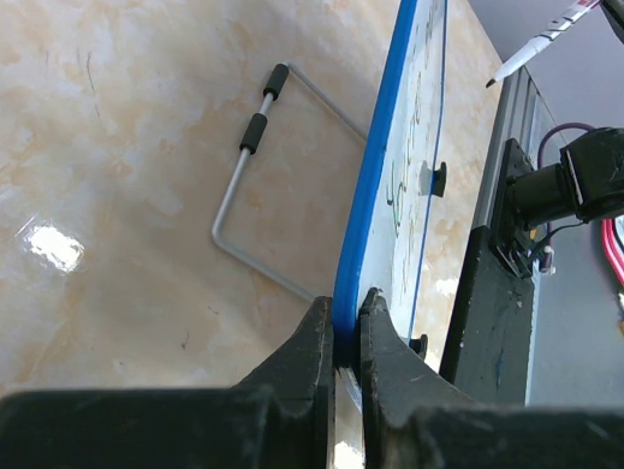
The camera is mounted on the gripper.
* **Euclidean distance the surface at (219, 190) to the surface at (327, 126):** 11.7 centimeters
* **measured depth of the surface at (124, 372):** 20.7 centimeters
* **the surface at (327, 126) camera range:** 34.9 centimeters
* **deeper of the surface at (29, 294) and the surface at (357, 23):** the surface at (357, 23)
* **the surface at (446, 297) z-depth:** 40.7 centimeters
